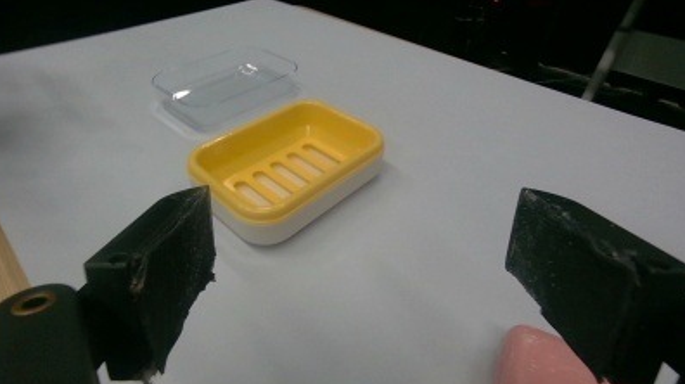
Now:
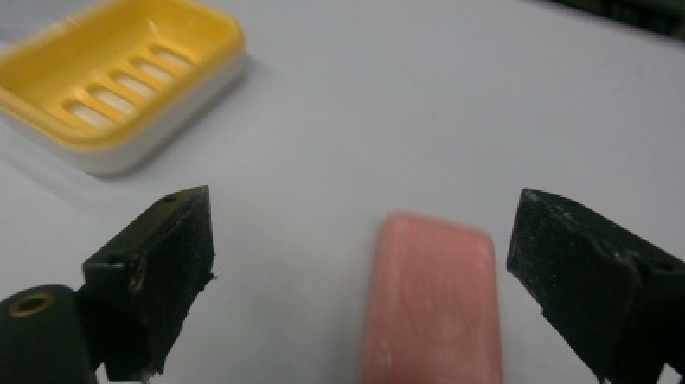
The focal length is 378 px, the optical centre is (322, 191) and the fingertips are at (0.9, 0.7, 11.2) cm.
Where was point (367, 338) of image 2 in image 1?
out of view
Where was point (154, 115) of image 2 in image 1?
[304, 201]
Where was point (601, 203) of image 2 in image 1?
out of view
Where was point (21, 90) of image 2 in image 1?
[211, 170]
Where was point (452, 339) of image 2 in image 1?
out of view
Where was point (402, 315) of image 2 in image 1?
out of view
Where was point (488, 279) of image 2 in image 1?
out of view
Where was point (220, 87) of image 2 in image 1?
[359, 184]
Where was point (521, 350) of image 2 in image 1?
out of view
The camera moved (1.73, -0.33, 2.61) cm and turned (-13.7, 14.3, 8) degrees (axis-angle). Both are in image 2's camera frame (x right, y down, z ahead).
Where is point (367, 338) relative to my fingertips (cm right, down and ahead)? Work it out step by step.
In image 1: out of view, so can't triangulate
Depth by eye ≈ 14.8 cm
Right of the camera = (x − centre x) × depth ÷ focal length = (367 − 322) × 14.8 ÷ 378 = 1.8 cm
Down from the camera = (y − centre y) × depth ÷ focal length = (338 − 191) × 14.8 ÷ 378 = 5.8 cm
From the fingertips = (right, down, depth) − fingertips = (1.8, 5.8, 14.8) − (0.9, 0.7, 11.2) = (0.9, 5.1, 3.6) cm
Would closing now pinch that exact spot? no
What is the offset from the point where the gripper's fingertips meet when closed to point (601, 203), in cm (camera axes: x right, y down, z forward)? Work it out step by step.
In image 1: out of view, so can't triangulate
Depth by eye ≈ 23.2 cm
Right of the camera ≈ 17.3 cm
Down from the camera ≈ 0.7 cm
From the fingertips = (right, down, depth) − fingertips = (17.3, 0.7, 23.2) − (0.9, 0.7, 11.2) = (16.4, 0.0, 12.0) cm
Would closing now pinch that exact spot? no
